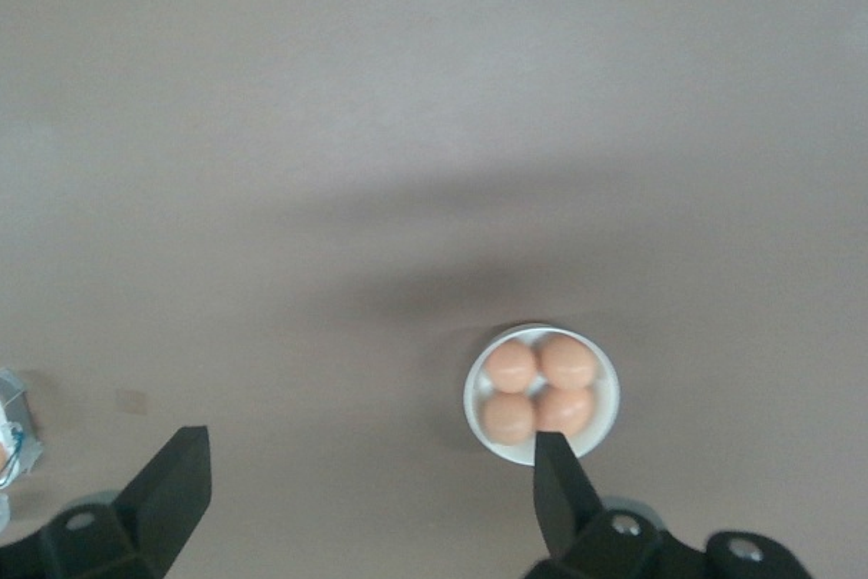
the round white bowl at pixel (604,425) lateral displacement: right by 16.6 cm
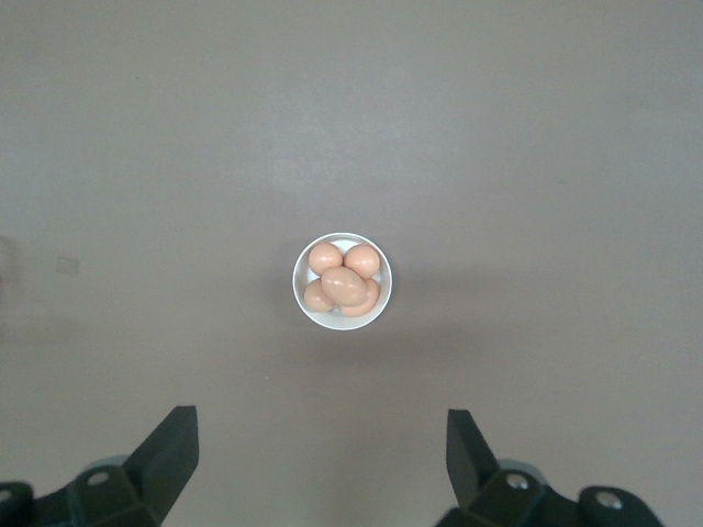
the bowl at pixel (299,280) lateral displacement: left by 5.3 cm
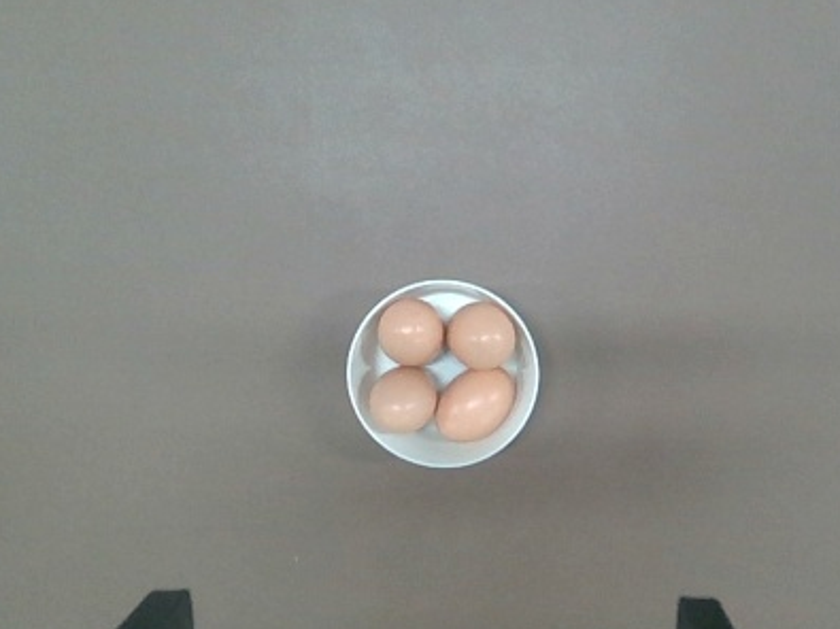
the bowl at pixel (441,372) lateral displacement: left by 2.2 cm
